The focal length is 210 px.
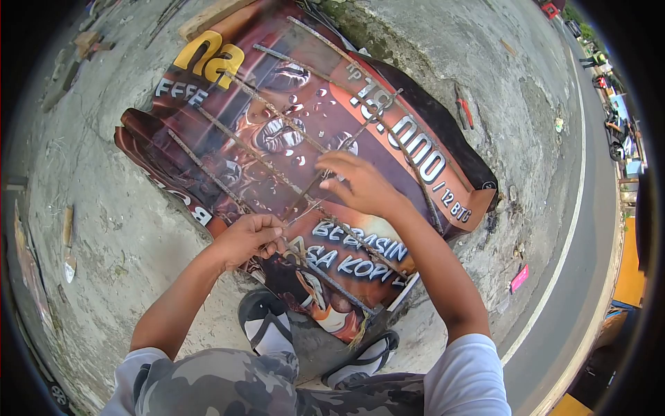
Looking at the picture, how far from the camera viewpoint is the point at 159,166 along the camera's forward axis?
0.433 metres

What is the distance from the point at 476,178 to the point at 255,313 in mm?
731

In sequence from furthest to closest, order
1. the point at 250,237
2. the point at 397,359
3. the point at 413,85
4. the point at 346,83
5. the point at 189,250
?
1. the point at 397,359
2. the point at 346,83
3. the point at 413,85
4. the point at 189,250
5. the point at 250,237

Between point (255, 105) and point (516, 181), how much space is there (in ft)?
3.106

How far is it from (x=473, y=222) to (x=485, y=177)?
0.155 meters

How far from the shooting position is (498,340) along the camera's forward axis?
707 millimetres

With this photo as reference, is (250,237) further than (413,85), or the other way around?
(413,85)

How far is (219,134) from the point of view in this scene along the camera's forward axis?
49.2 centimetres

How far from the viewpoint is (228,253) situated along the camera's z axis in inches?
11.70

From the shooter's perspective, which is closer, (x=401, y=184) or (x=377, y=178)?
(x=377, y=178)

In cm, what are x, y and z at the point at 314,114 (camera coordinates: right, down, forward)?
(-3.4, -28.6, 52.7)

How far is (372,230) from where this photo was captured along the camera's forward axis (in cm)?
59.7

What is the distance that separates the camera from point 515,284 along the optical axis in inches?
27.15

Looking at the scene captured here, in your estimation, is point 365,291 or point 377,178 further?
point 365,291

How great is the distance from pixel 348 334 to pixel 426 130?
63.3 centimetres

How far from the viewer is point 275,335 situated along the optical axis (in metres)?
0.411

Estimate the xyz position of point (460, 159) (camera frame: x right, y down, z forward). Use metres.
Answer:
(0.418, -0.191, 0.556)

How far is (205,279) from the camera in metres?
0.279

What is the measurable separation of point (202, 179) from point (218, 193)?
6.1 cm

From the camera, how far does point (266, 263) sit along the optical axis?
49.4cm

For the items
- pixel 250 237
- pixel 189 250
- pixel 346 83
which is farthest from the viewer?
pixel 346 83

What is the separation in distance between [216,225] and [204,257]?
12.7cm

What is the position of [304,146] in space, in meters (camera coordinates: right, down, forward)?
(-0.060, -0.203, 0.555)
